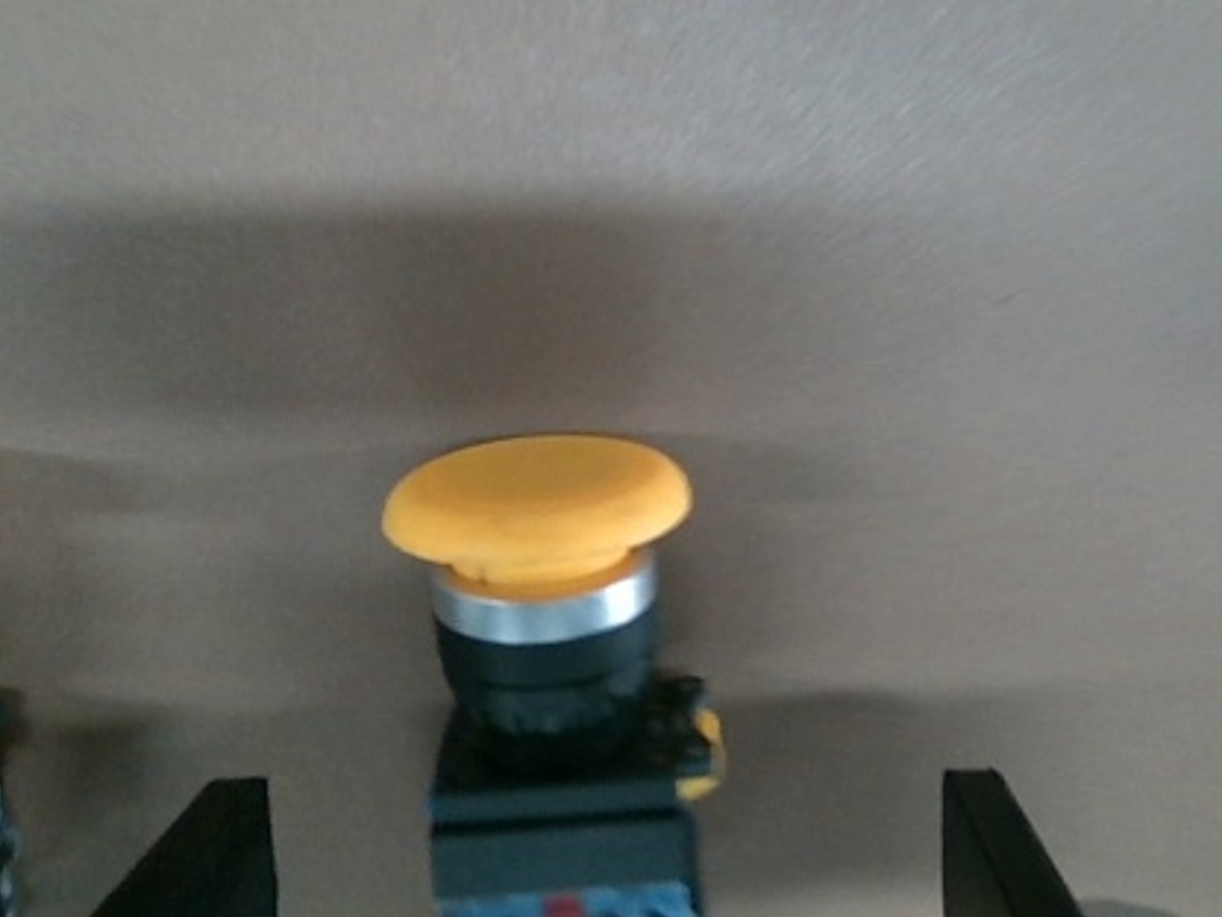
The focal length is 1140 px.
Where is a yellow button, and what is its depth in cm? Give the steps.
Pixel: (536, 509)
Edges: (386, 534), (688, 487)
Apparent size = sqrt((688 - 386)^2 + (534 - 487)^2) = 306 px
Actual size: about 4.0 cm
Distance from the camera = focal length * actual size / apparent size = 1140 * 4.0 / 306 = 14.9 cm
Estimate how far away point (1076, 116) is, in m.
0.162
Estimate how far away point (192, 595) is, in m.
0.167
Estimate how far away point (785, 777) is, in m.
0.178
